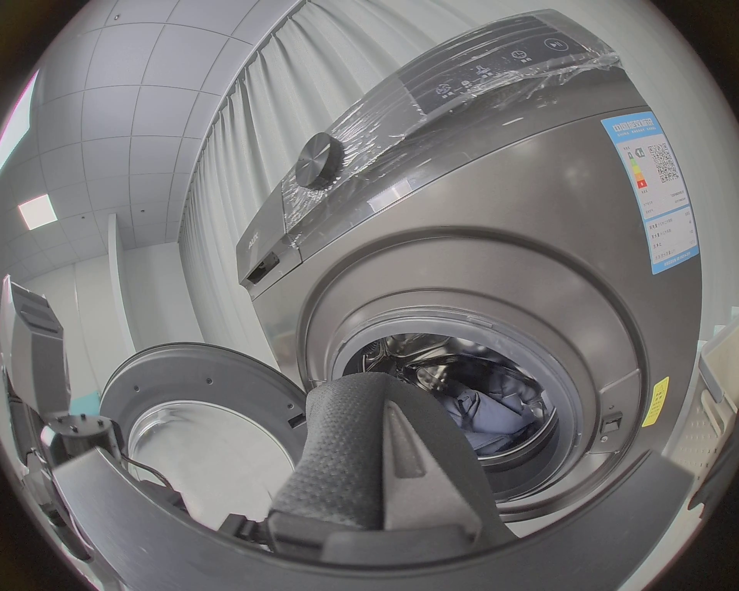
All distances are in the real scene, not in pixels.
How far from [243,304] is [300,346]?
1.522 m

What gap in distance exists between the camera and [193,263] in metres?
2.450

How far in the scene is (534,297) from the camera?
0.122 metres

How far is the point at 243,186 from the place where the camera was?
1173 millimetres

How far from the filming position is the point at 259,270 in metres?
0.301

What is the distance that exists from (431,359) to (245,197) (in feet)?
4.937

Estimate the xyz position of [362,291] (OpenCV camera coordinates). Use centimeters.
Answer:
(-0.8, -0.3, 21.0)

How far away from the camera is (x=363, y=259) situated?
195 millimetres

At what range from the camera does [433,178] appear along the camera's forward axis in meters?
0.132

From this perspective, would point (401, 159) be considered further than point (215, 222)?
No

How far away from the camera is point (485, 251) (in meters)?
0.133

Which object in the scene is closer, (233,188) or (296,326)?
(296,326)

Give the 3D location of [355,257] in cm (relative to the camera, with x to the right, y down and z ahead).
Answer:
(-1.5, -3.7, 19.6)

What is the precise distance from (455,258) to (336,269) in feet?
0.406

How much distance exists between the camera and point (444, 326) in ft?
0.540

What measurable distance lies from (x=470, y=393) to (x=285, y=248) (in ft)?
1.597

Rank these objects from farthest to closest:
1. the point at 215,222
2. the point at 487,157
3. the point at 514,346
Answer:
the point at 215,222
the point at 514,346
the point at 487,157
